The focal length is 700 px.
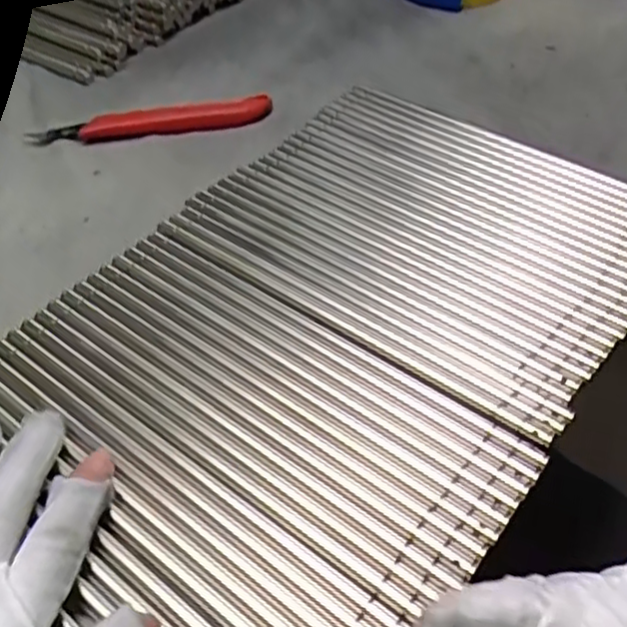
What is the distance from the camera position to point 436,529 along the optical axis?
26.2 centimetres

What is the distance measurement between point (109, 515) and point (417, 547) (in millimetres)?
117

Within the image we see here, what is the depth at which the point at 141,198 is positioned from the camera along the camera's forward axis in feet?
1.324

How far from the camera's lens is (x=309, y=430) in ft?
0.959

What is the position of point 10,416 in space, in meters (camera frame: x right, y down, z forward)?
(-0.128, 0.044, 0.299)

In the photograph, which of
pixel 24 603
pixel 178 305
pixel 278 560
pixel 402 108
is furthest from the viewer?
pixel 402 108

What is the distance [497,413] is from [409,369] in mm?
43

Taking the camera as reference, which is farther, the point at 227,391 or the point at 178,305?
the point at 178,305

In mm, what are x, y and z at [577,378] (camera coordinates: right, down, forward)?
(115, 29, 307)

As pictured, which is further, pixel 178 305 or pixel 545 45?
pixel 545 45

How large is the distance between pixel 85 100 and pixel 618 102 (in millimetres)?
357

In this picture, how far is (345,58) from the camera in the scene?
1.676 ft

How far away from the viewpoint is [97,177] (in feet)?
1.377

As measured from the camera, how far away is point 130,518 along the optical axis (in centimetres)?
26.8

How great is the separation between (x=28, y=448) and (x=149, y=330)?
0.267 ft

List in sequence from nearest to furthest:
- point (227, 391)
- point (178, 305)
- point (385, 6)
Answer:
point (227, 391) → point (178, 305) → point (385, 6)

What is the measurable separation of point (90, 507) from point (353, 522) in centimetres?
9.7

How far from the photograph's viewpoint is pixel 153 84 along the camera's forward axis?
19.51 inches

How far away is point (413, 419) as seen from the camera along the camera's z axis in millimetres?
294

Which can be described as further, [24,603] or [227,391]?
[227,391]

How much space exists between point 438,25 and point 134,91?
0.243 m

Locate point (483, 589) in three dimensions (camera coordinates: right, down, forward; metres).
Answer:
(0.054, 0.088, 0.225)

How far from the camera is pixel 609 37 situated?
469 mm
